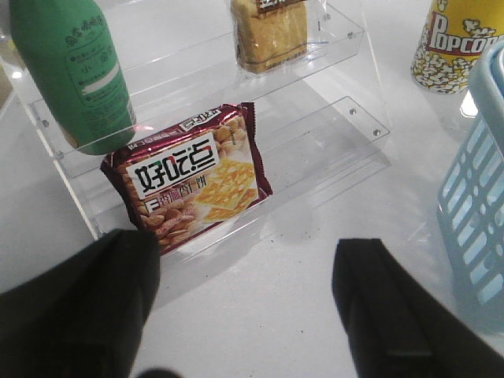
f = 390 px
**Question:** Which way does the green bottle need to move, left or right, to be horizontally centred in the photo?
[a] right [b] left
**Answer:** [a]

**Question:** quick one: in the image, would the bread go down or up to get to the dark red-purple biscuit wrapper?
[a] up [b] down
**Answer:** [b]

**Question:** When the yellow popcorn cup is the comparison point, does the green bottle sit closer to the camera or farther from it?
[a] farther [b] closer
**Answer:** [b]

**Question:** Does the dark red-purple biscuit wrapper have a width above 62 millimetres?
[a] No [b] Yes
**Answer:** [b]

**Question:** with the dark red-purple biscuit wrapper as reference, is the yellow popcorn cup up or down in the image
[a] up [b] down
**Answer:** [a]

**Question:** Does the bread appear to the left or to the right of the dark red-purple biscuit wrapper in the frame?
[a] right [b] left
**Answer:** [a]

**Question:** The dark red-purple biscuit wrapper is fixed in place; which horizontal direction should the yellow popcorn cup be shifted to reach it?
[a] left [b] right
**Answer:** [a]

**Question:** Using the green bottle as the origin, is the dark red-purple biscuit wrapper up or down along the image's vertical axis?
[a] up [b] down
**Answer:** [b]

